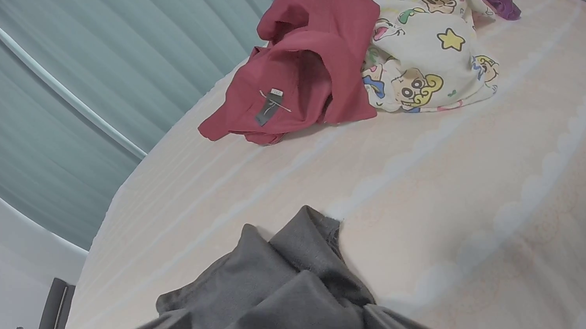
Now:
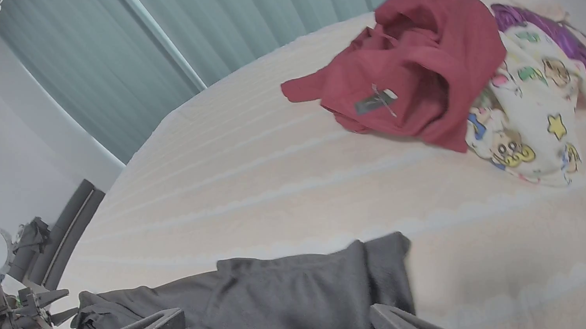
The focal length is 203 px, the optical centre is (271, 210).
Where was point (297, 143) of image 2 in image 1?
[222, 175]
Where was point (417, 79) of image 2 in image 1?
[295, 67]
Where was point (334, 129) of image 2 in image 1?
[251, 149]
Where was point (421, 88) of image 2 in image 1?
[305, 75]
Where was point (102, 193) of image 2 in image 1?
[73, 287]
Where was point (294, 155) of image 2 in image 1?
[221, 187]
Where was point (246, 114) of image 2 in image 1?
[179, 166]
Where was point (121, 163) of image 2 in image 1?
[84, 251]
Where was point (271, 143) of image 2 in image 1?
[201, 184]
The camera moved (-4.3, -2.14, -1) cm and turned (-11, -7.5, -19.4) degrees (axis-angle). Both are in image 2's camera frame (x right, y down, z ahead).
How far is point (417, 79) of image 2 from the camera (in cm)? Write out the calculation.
In image 1: (295, 67)
Lens distortion: too large to triangulate
Depth by eye: about 13.3 cm
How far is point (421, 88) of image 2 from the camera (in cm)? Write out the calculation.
In image 1: (305, 75)
Lens distortion: too large to triangulate
Depth by eye: about 14.0 cm
